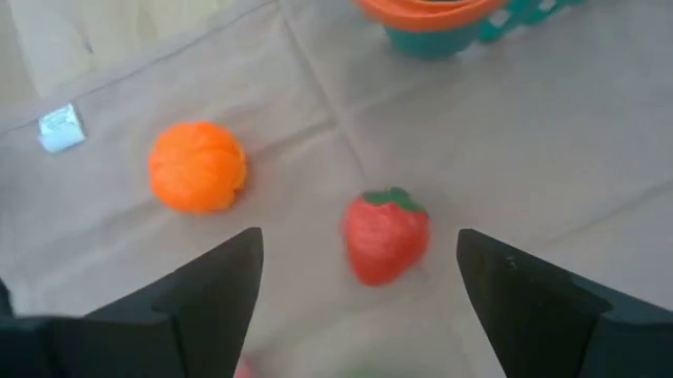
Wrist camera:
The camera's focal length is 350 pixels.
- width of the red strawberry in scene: 4.0 cm
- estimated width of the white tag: 3.1 cm
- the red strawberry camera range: 15.6 cm
